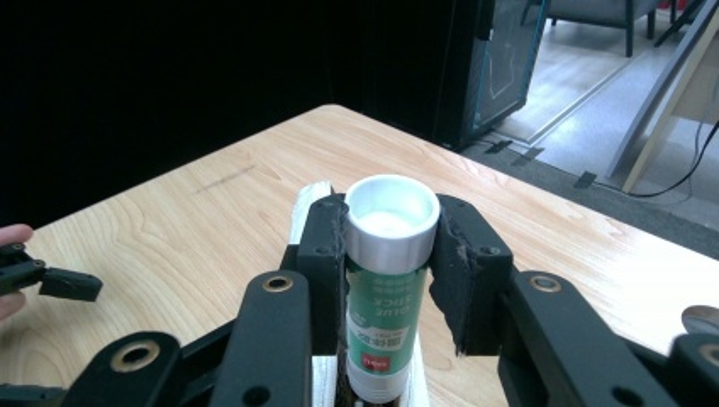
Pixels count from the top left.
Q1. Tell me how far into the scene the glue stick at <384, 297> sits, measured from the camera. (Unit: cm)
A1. Roughly 9.8 centimeters.

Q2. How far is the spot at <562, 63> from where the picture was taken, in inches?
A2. Depth: 94.7 inches.

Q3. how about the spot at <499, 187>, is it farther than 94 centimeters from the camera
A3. No.

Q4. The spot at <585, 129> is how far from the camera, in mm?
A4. Depth: 1753 millimeters.

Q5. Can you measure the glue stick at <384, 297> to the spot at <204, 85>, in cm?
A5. Somewhere around 108.0 centimeters.

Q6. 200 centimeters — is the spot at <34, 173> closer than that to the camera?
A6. Yes.

